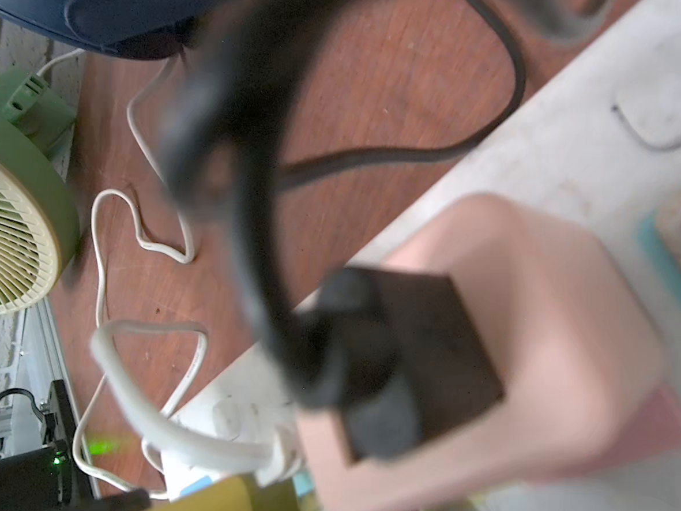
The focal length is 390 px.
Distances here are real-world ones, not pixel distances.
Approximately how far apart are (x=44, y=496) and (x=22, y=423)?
0.693 feet

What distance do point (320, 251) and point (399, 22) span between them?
8.4 centimetres

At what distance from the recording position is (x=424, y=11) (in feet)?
0.414

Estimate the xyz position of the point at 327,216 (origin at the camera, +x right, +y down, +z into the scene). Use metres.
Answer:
(-0.005, -0.015, 0.162)

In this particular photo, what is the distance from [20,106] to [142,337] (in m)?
0.257

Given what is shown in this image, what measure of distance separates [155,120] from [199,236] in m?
0.102

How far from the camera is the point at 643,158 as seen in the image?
0.071 meters

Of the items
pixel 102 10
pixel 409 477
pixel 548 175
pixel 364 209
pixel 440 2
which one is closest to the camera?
pixel 409 477

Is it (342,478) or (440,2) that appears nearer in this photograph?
(342,478)

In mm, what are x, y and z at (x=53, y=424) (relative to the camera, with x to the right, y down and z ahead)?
(-313, 176, 463)

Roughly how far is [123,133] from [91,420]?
260 millimetres

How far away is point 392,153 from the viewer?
0.136 meters

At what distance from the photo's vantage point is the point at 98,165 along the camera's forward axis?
39.7cm

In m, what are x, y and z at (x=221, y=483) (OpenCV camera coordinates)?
(-0.027, 0.049, 0.092)

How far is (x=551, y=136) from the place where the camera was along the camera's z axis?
8.5 centimetres

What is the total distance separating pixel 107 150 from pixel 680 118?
0.413m

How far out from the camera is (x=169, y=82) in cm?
27.9

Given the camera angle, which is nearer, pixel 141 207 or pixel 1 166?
pixel 141 207

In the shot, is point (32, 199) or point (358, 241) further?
point (32, 199)

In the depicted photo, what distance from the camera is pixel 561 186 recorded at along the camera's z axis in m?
0.083

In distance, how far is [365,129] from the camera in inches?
5.75

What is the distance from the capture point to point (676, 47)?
0.067 metres

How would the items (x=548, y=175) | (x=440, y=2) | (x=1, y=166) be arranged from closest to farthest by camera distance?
(x=548, y=175)
(x=440, y=2)
(x=1, y=166)
